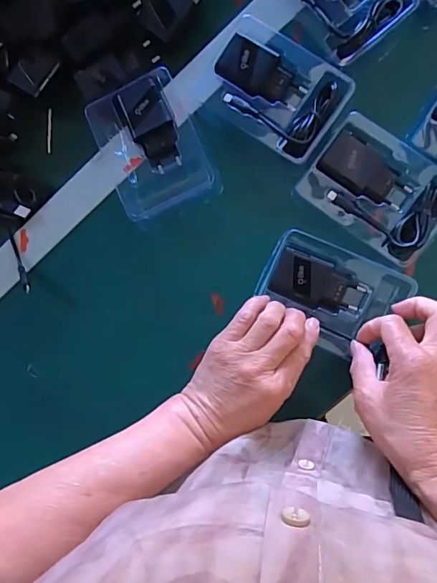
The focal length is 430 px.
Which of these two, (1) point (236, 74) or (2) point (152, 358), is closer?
(1) point (236, 74)

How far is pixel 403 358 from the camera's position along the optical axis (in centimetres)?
30.9

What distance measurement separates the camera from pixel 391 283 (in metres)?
0.374

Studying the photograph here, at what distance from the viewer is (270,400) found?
331 mm

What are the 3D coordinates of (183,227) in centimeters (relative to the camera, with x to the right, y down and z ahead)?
(-3.5, -6.4, 43.1)

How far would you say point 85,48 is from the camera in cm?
40.5

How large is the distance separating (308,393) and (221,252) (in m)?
0.165

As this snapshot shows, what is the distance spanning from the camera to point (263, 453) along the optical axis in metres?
0.339

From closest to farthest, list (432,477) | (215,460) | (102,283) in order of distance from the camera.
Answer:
1. (432,477)
2. (215,460)
3. (102,283)

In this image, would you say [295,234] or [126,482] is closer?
[126,482]

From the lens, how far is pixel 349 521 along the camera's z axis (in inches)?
7.14

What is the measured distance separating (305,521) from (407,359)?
17.2 centimetres

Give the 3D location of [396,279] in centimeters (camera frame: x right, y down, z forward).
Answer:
(15.4, -1.0, 37.3)

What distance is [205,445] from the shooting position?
0.341 metres

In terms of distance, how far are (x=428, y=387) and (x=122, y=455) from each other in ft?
0.736

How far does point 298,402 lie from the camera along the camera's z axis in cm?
41.8

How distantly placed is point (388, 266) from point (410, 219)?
0.045 m

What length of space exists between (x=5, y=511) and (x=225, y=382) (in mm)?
171

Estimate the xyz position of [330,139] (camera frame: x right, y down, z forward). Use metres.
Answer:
(0.098, -0.133, 0.376)

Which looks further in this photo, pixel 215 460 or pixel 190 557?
pixel 215 460

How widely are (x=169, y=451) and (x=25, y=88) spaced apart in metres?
0.362

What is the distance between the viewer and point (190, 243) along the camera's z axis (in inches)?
17.35

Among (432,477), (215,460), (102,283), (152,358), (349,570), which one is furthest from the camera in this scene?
(152,358)
